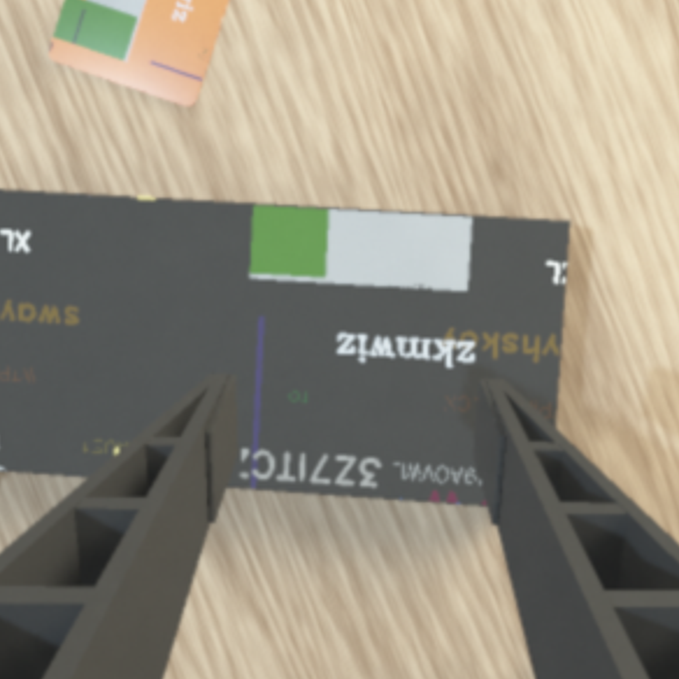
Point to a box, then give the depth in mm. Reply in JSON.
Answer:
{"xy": [270, 308], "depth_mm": 228}

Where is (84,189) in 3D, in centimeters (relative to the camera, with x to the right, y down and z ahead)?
(-8.8, -5.3, 25.1)

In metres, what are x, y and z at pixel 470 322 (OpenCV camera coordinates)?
(0.041, -0.006, 0.221)

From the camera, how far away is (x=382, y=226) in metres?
0.220

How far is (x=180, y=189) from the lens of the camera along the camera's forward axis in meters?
0.247

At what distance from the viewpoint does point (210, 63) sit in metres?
0.239

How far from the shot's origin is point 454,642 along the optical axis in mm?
261

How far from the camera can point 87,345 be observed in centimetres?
23.6

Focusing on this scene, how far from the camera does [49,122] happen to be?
24.9 centimetres

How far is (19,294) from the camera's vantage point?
9.31 inches

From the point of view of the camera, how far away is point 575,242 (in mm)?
235
